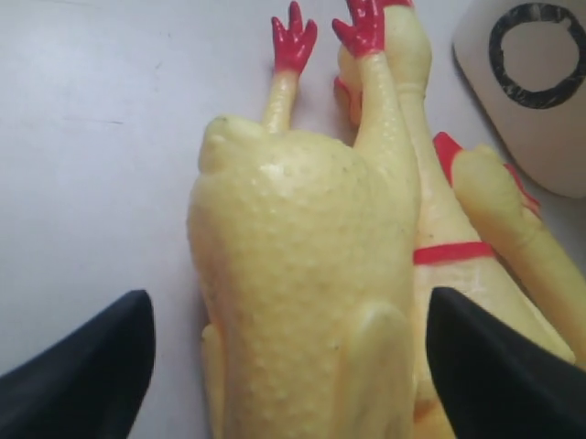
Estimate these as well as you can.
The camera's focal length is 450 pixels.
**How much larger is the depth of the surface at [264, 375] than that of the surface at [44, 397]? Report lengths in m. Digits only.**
0.052

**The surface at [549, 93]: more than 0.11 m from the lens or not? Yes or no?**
yes

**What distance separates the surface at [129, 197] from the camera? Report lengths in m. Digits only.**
0.202

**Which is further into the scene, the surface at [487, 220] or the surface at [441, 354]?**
surface at [487, 220]

